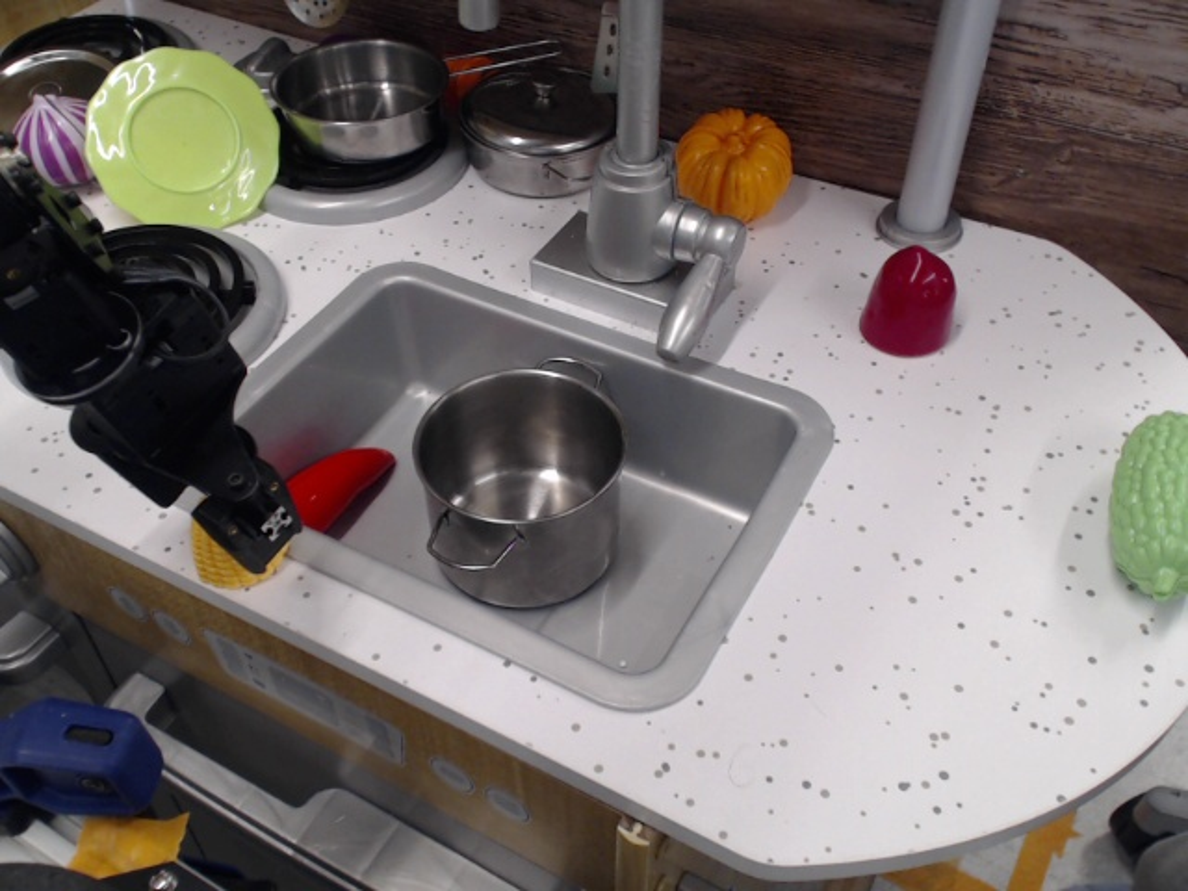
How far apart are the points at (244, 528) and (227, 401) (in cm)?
4.3
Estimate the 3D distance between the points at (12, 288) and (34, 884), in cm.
15.5
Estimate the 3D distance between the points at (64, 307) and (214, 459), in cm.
7.0
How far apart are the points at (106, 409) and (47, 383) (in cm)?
1.8
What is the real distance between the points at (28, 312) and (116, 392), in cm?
3.9
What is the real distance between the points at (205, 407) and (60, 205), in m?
0.085
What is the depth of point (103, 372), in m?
0.333
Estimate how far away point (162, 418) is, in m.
0.365
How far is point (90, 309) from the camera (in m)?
0.323
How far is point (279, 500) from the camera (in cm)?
37.6
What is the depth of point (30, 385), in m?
0.335
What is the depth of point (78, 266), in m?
0.326
